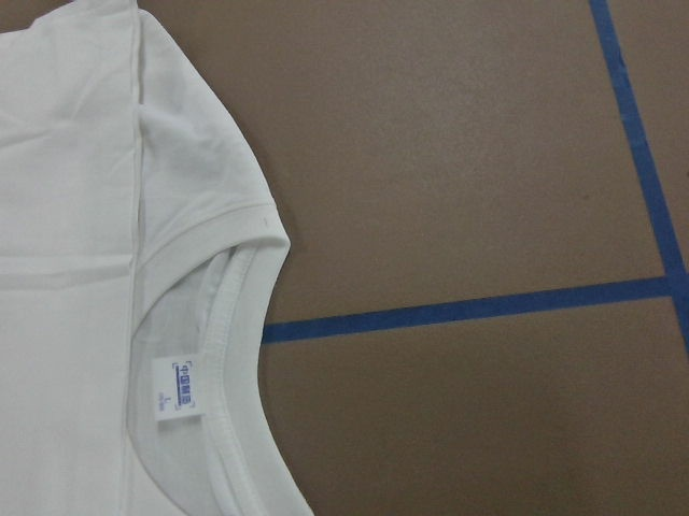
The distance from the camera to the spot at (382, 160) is 27.9 centimetres.
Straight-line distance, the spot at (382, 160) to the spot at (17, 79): 24.2 centimetres.
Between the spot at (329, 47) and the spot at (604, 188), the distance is 17.6 centimetres.
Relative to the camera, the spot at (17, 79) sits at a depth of 31.8 centimetres.
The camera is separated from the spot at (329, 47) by 30.1 centimetres.
